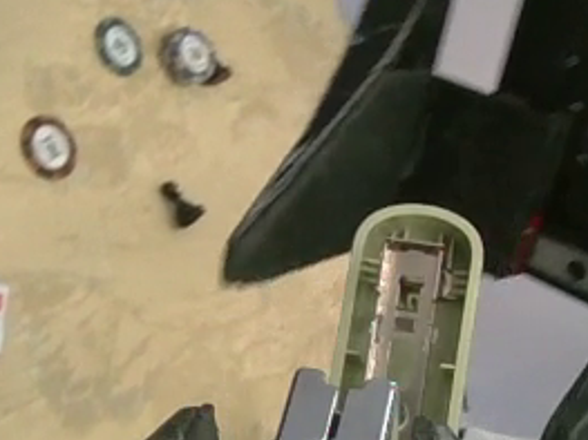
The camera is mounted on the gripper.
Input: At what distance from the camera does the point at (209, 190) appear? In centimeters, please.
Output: 71 cm
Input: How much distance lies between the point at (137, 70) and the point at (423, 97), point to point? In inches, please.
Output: 17 in
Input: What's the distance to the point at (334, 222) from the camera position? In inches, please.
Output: 10 in
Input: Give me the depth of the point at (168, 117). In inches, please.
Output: 27 in
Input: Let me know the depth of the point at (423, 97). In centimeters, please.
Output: 27 cm
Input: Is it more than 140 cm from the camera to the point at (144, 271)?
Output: no
